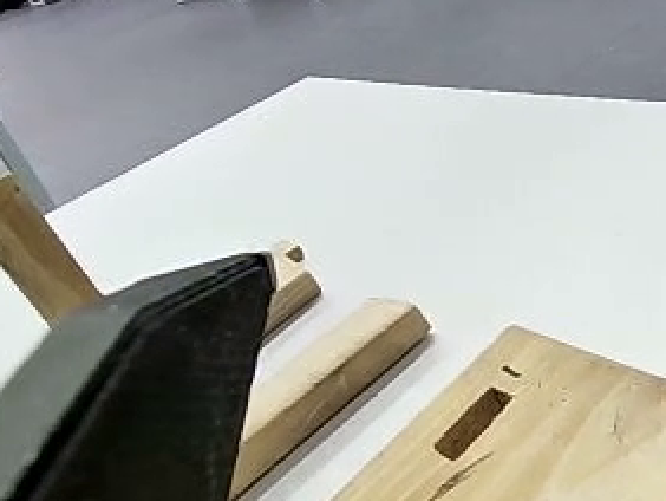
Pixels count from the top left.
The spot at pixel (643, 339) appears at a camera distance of 295 millimetres.
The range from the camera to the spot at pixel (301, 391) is 335 millimetres.
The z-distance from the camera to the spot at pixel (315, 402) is 338 millimetres.
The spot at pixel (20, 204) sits 306 millimetres from the camera.
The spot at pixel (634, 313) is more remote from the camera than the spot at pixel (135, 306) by 233 millimetres.
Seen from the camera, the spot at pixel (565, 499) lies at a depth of 219 millimetres.
